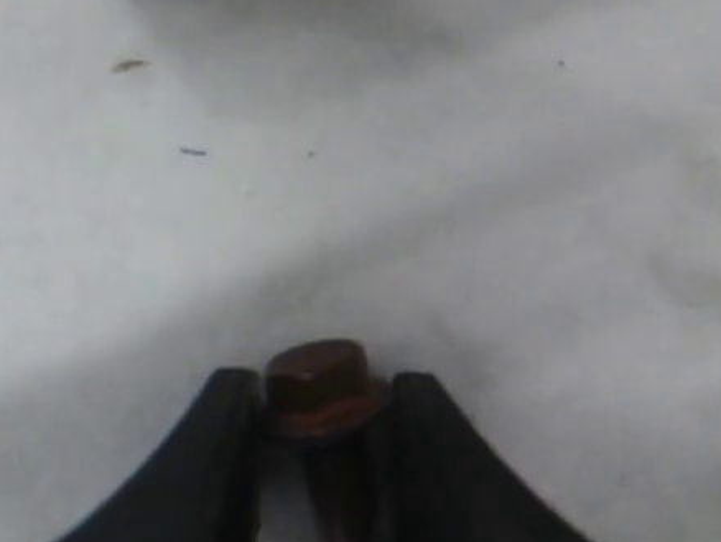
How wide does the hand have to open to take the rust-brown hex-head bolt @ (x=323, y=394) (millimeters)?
I'd put it at 17 millimeters.

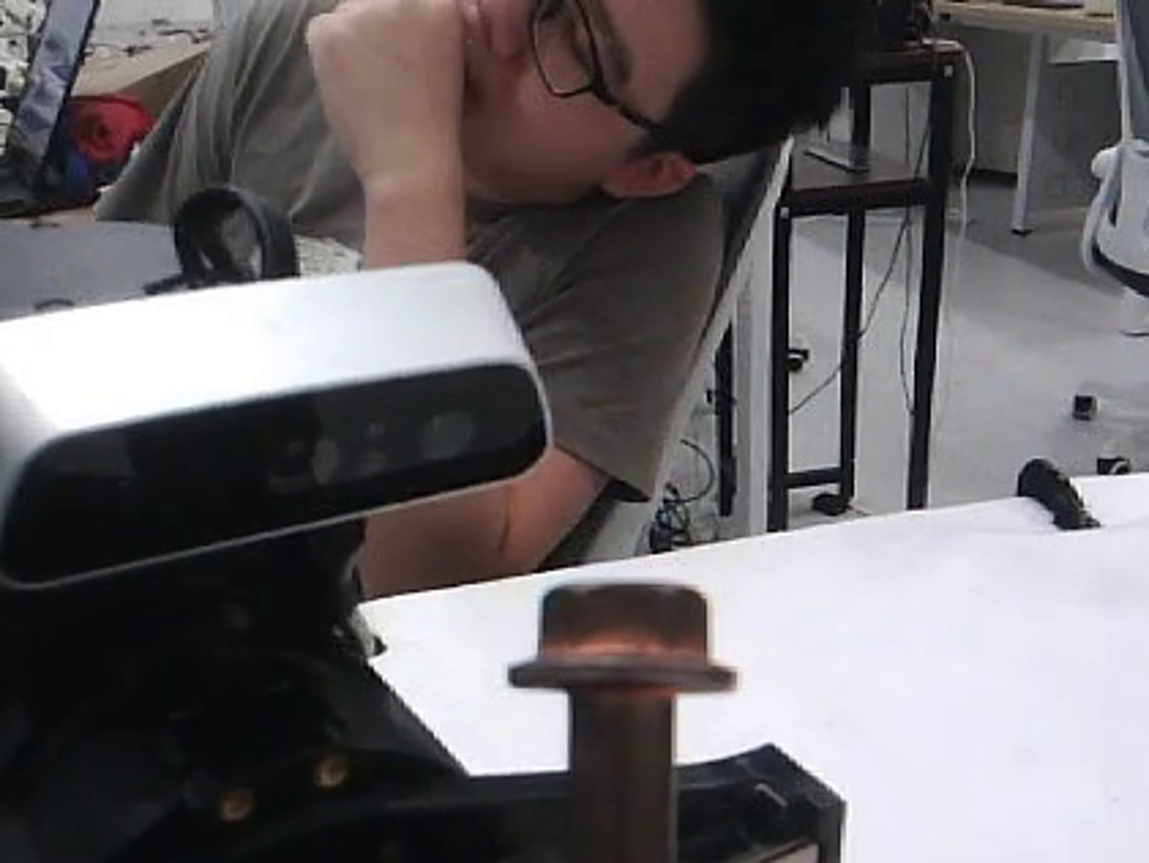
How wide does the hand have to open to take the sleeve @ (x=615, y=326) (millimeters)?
I'd put it at 99 millimeters.

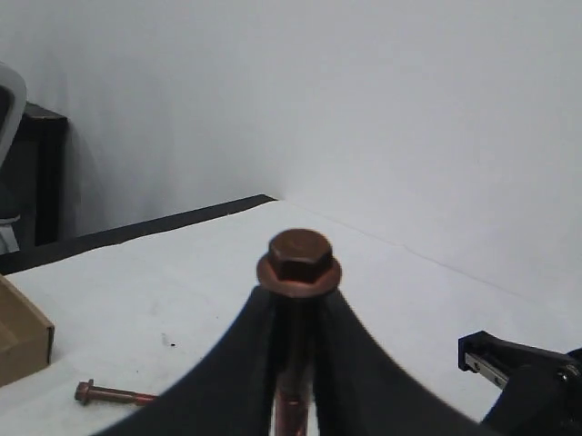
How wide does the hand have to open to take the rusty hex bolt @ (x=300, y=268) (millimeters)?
I'd put it at 18 millimeters.

